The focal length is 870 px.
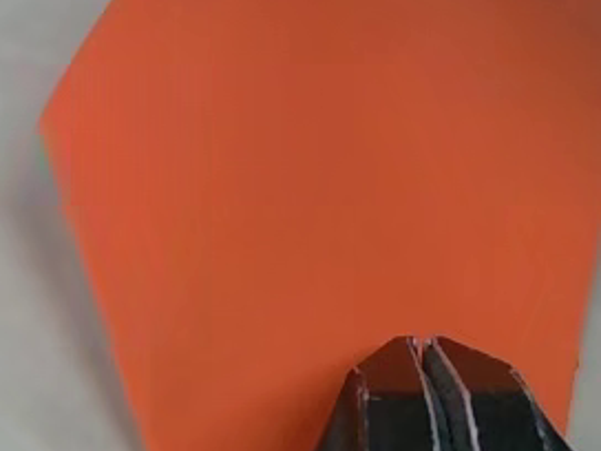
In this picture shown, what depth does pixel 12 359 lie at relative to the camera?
9.7 cm

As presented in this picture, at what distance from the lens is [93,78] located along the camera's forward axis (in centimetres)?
10.8

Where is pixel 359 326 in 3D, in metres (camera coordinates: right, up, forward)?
(0.007, -0.012, 0.099)

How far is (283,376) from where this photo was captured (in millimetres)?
93

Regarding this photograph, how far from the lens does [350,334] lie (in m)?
0.098

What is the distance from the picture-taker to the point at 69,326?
10.0cm

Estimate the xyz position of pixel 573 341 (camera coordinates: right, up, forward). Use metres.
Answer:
(0.035, -0.015, 0.108)

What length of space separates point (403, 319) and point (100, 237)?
36 mm

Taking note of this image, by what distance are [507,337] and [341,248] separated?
2.3 cm

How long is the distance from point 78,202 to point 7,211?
13mm

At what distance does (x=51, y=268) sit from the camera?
0.105 m

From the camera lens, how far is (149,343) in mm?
92

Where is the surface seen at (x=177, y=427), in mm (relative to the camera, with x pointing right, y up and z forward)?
(-13, -21, 89)

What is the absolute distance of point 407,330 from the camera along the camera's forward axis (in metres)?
0.100

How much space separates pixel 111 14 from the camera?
11.0cm
